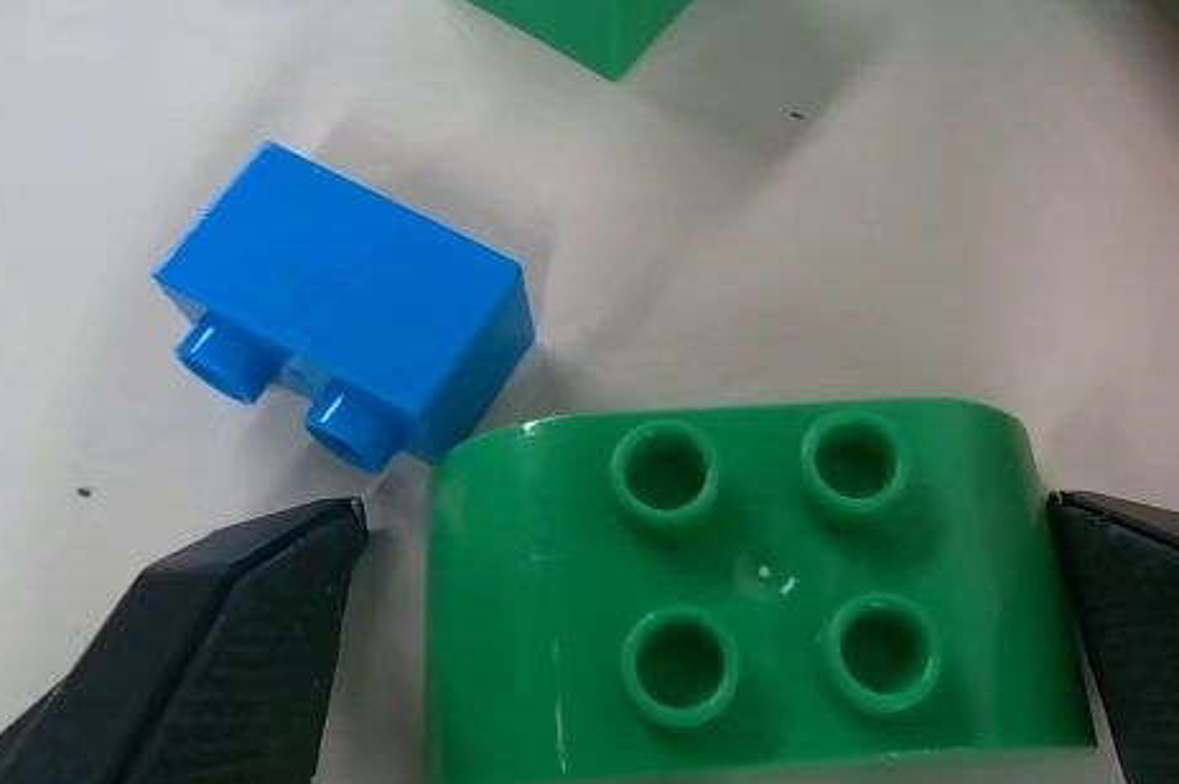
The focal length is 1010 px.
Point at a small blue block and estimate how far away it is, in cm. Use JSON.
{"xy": [347, 332], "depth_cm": 9.6}
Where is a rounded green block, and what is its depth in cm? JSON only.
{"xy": [747, 591], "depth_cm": 8.3}
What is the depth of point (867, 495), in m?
0.09
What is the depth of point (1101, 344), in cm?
11.3
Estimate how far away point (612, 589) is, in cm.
8.3
